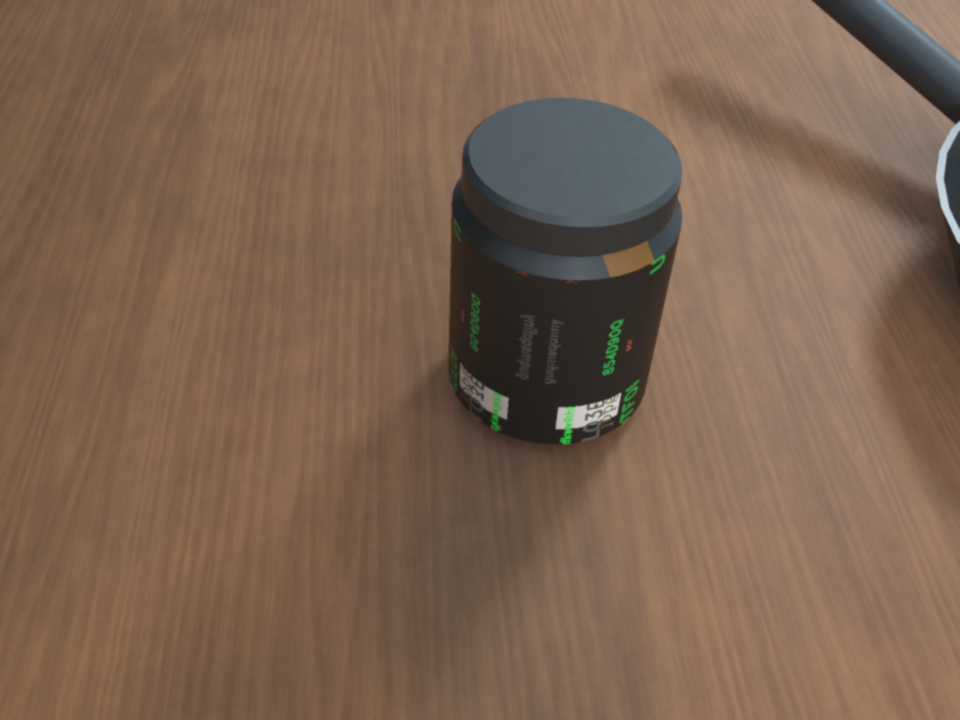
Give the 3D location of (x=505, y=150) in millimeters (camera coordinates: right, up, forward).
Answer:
(8, 66, 329)

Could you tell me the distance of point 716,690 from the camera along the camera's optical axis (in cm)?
31.3

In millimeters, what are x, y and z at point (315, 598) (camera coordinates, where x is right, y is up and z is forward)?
(-52, -76, 331)

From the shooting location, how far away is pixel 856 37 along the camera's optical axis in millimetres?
519

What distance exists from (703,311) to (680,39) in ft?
0.761

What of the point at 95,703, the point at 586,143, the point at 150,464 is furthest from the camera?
the point at 150,464

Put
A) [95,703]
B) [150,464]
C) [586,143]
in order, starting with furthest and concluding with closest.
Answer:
[150,464] → [586,143] → [95,703]

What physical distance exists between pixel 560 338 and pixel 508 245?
0.036 metres

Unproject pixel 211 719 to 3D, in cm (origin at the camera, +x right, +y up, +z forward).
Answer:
(-7.8, -10.4, 30.1)

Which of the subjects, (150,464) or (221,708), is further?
(150,464)

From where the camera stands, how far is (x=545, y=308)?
326 millimetres

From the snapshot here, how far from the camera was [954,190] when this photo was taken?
0.448 metres

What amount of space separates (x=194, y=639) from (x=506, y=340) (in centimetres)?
13.5

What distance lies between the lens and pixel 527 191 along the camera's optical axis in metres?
0.314

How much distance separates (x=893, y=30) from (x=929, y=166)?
0.069 m

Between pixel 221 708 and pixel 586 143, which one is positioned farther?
pixel 586 143

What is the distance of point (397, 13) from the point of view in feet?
1.987

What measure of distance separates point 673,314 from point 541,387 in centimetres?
10.4

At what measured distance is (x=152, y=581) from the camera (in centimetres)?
33.3

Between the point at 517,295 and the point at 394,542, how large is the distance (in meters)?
0.093

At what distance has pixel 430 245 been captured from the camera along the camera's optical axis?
0.457 metres

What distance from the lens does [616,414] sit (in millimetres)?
371
